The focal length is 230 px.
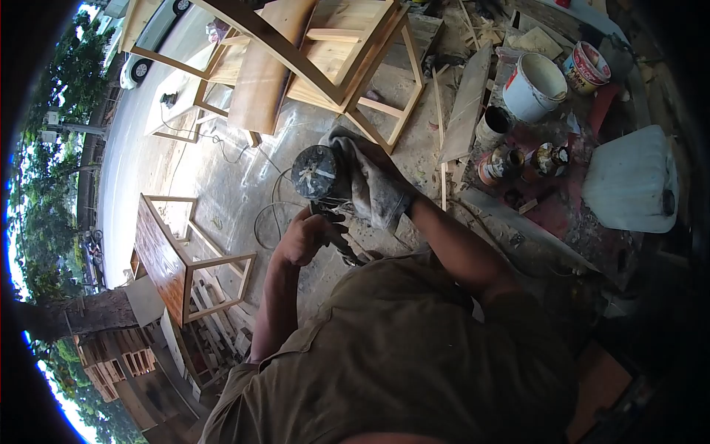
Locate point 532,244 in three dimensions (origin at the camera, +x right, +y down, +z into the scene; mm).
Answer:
(1206, 163, 1228)

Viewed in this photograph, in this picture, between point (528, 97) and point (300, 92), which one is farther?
point (300, 92)

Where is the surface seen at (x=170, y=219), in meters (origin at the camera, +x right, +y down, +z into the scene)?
(-2.423, -0.013, 2.203)

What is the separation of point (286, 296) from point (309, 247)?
102mm

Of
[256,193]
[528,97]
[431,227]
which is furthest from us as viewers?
[256,193]

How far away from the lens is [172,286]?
1125 mm

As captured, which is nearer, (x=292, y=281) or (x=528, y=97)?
(x=292, y=281)

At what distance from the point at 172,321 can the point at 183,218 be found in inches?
46.71

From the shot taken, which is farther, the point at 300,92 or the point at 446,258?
the point at 300,92

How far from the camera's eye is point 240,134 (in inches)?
71.01

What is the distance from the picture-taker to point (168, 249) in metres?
1.13

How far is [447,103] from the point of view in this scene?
4.022 feet

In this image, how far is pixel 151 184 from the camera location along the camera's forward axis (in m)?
2.49

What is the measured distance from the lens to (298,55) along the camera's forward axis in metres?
0.44

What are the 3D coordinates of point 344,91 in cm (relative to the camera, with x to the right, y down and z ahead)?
(-4.4, -43.2, 67.5)

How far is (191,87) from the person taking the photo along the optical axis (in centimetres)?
108.5

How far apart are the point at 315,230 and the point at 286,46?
0.43 metres

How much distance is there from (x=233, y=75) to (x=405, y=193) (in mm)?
1199

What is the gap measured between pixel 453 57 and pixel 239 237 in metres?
2.18

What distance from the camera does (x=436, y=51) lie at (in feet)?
4.02

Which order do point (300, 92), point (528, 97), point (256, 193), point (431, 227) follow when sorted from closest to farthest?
1. point (431, 227)
2. point (528, 97)
3. point (300, 92)
4. point (256, 193)

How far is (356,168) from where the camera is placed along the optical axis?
32.6 cm

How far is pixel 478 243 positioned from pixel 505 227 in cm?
120.1
